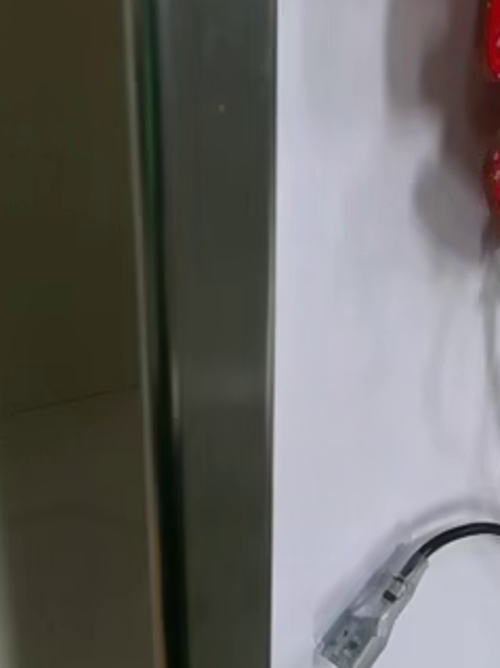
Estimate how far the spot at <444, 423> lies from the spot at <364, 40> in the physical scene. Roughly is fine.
3 in
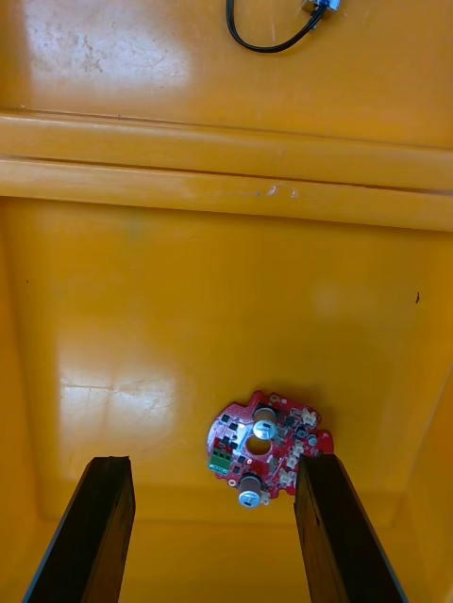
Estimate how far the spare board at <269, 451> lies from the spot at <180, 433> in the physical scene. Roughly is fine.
3 in
